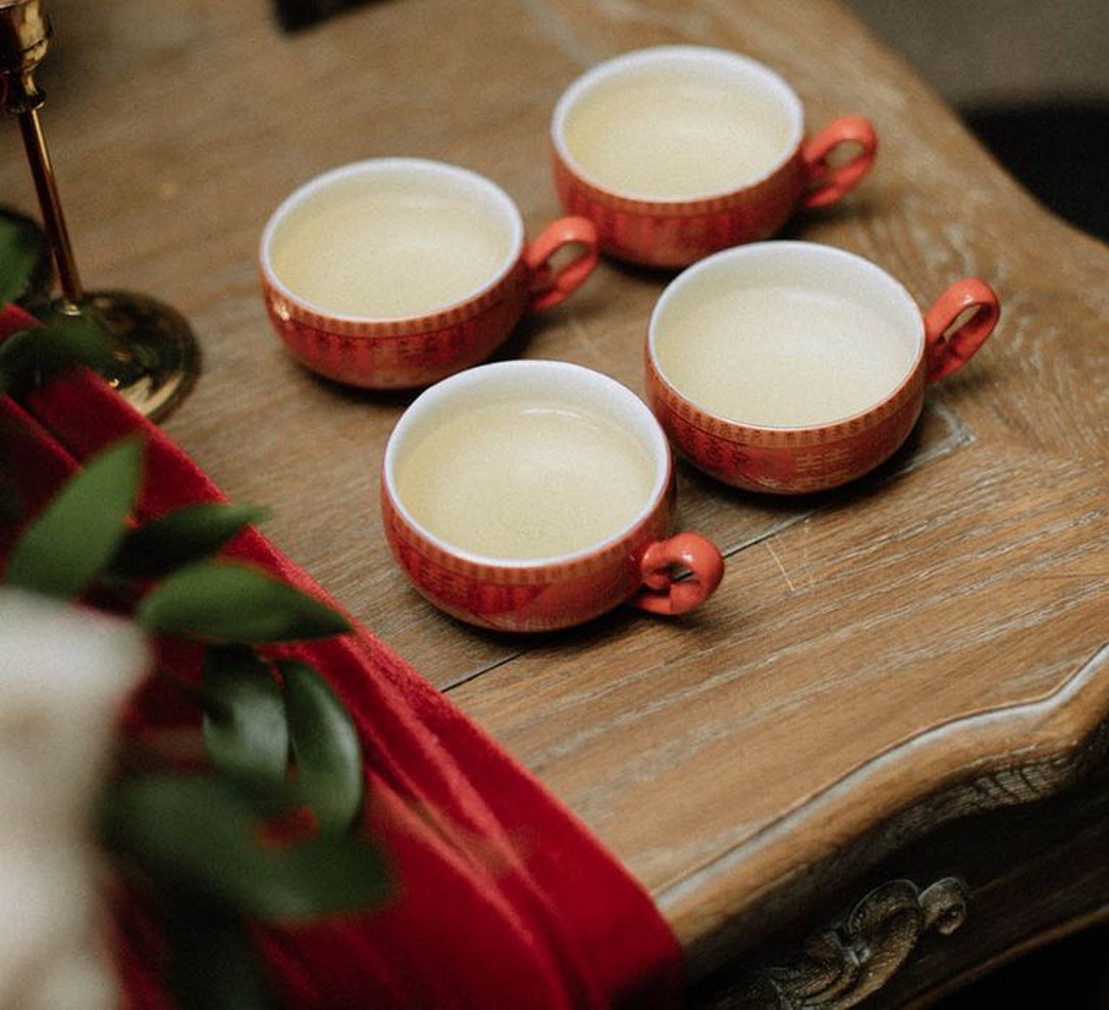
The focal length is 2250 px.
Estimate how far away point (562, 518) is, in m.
0.512
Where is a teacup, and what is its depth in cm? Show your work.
Position in the image: (802, 362)
Edge pixels: (649, 385), (992, 328)
Span in the image = √((992 − 649)² + (385 − 328)²) = 348 px
Physical span ≈ 8.4 cm
Depth = focal length × physical span / span in the image = 2250 × 8.4 / 348 = 54.3 cm
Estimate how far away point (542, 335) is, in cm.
58.6
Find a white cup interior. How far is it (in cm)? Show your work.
Position in the image: (527, 462)
Edge pixels: (383, 468), (669, 456)
Span in the image = √((669 − 383)² + (468 − 456)²) = 286 px
Physical span ≈ 6.6 cm
Depth = focal length × physical span / span in the image = 2250 × 6.6 / 286 = 51.9 cm
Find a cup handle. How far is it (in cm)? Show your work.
Position in the image: (966, 334)
Edge pixels: (929, 381), (984, 282)
Span in the image = √((984 − 929)² + (381 − 282)²) = 113 px
Physical span ≈ 2.8 cm
Depth = focal length × physical span / span in the image = 2250 × 2.8 / 113 = 55.8 cm
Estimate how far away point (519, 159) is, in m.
0.642
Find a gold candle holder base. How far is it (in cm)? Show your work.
Position in the image: (145, 349)
Edge pixels: (107, 292), (179, 401)
Span in the image = √((179 − 107)² + (401 − 292)²) = 131 px
Physical span ≈ 3.4 cm
Depth = focal length × physical span / span in the image = 2250 × 3.4 / 131 = 58.4 cm
